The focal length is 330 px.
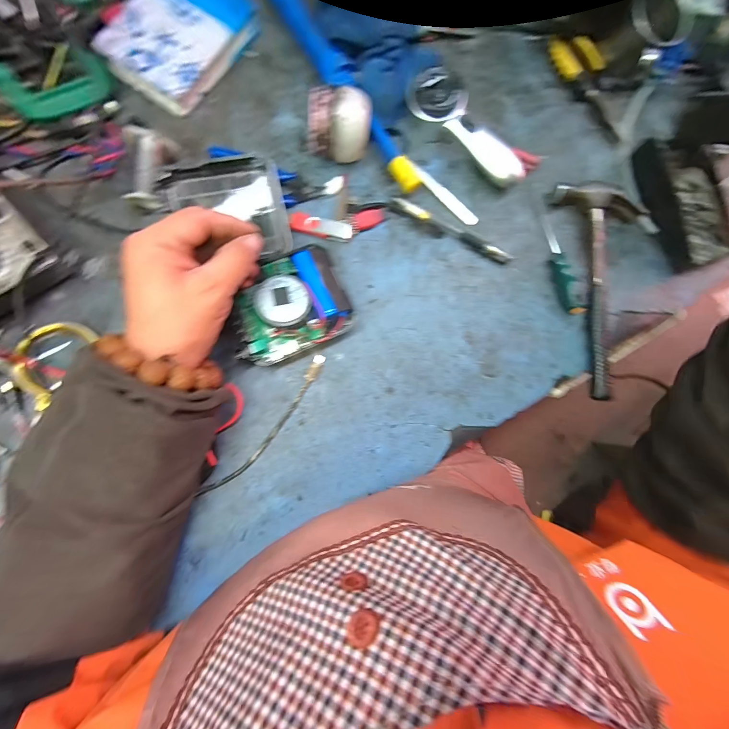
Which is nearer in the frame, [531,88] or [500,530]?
[500,530]

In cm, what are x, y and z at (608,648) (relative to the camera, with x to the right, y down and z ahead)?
(11.6, 13.4, 15.5)

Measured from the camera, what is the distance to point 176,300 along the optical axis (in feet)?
0.760

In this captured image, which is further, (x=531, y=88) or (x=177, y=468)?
(x=531, y=88)

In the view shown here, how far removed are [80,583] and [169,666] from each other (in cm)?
7.9

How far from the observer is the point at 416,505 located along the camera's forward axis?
0.258 m

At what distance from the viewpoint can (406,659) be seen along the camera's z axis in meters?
0.142

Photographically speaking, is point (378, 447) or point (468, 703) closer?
point (468, 703)

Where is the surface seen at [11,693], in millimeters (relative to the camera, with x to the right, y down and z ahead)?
(-200, 187, 185)

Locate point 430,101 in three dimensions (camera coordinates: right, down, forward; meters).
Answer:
(0.070, -0.280, 0.348)

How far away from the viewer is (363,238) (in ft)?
1.159

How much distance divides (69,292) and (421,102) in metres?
0.412

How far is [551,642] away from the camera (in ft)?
0.498

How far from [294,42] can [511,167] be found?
0.938 ft

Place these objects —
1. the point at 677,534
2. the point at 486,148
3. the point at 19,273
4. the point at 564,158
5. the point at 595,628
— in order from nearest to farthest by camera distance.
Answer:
the point at 595,628
the point at 677,534
the point at 19,273
the point at 486,148
the point at 564,158

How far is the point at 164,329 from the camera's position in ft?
0.763

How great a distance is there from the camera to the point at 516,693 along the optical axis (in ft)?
0.420

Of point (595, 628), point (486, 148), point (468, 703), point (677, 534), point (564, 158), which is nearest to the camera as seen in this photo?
point (468, 703)

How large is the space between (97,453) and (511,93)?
1.843 ft

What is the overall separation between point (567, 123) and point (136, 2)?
1.642 ft

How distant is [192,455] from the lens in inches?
9.68

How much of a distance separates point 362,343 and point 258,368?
4.31 inches

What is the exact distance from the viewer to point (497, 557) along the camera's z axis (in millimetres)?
202
